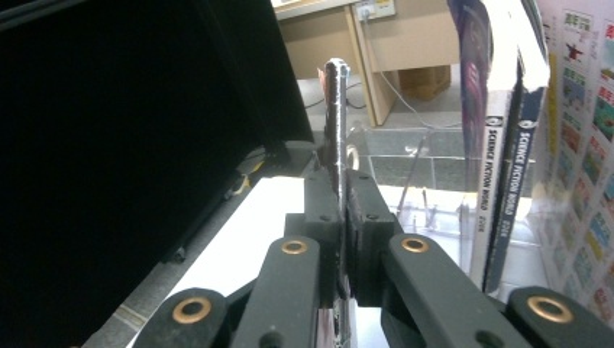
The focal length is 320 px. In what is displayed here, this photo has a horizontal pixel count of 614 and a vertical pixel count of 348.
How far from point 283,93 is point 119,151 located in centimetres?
75.1

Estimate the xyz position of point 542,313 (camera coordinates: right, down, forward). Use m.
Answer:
(0.039, 0.023, 0.052)

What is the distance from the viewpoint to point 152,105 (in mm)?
1220

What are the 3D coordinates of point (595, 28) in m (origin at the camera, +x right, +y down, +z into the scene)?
(0.160, -0.081, 0.174)

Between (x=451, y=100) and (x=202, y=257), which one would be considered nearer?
(x=202, y=257)

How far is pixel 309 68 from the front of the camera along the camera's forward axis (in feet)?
5.78

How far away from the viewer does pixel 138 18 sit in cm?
112.9

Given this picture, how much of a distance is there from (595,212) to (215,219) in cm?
153.0

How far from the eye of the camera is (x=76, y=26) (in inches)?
38.26

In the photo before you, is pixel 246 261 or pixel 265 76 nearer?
pixel 246 261

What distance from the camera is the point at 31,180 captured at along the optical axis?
91.3cm

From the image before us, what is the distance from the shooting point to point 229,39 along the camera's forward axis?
1355 mm

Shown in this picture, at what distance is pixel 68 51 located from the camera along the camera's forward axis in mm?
964

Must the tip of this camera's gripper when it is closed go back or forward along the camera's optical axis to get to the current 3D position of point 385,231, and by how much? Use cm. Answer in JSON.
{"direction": "back", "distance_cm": 3.4}

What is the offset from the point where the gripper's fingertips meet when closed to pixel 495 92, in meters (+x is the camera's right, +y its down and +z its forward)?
(0.062, -0.037, 0.005)

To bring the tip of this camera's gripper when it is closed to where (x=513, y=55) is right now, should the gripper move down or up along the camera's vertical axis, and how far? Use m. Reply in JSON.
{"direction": "up", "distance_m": 0.052}

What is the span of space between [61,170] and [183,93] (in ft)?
1.78

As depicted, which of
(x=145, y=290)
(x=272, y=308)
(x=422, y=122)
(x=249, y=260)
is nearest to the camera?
(x=272, y=308)

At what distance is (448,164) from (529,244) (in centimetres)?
12.0

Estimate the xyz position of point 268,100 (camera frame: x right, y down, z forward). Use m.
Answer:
(-0.187, -0.362, 1.545)

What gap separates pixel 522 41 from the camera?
0.393 feet

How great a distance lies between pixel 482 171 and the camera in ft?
0.46

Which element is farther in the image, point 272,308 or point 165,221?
point 165,221

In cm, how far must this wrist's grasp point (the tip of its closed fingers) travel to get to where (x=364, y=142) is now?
29.1

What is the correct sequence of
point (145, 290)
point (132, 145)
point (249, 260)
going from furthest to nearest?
point (145, 290) > point (132, 145) > point (249, 260)

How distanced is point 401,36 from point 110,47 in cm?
117.3

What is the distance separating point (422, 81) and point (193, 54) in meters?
1.24
